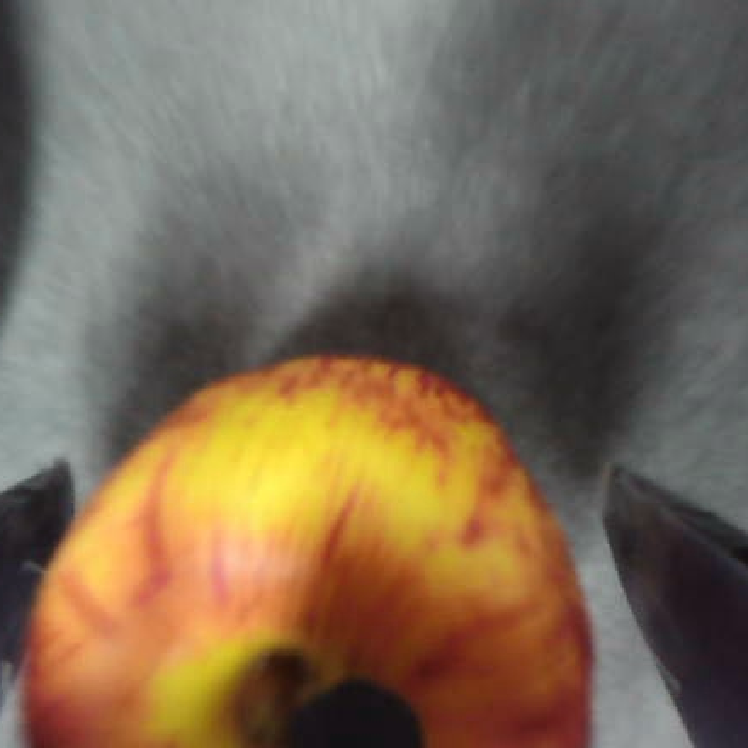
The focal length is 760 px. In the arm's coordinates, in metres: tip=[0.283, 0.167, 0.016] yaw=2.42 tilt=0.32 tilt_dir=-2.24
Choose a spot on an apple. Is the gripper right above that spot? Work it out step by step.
Apple: at (315, 563)
Going straight down, the gripper lands at: (342, 485)
Offset right in the picture ≈ -0.002 m
Offset up in the picture ≈ 0.006 m (as if seen from straight overhead; perspective puts the point's pixel below the landing spot)
Picture right, in the arm's axes = (cos(yaw), sin(yaw)) = (cos(2.42), sin(2.42)) = (-0.751, 0.661)
Picture up, in the arm's axes = (-sin(yaw), cos(yaw)) = (-0.661, -0.751)
Move = offset right * picture right + offset up * picture up = -0.002 * (-0.751, 0.661) + 0.006 * (-0.661, -0.751) = (-0.002, -0.006) m
Goal = tip + move = (0.283, 0.167) + (-0.002, -0.006) = (0.281, 0.161) m
Length of the move = sqrt((-0.002)^2 + (-0.006)^2) = 0.006 m
Lined up (within 0.02 m)? 0.006 < 0.02, so yes
